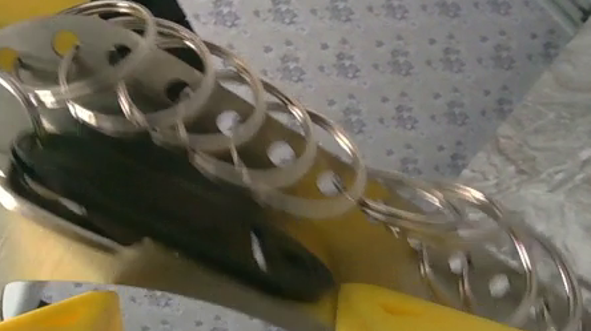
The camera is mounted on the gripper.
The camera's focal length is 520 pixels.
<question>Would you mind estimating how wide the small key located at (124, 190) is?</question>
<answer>For the small key located at (124, 190), the width is 1.3cm.</answer>
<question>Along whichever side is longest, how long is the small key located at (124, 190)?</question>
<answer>The real-world length of the small key located at (124, 190) comes to approximately 4.6cm.</answer>
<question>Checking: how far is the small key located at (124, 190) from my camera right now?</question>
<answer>Relative to the camera, the small key located at (124, 190) sits at a depth of 7.4cm.</answer>
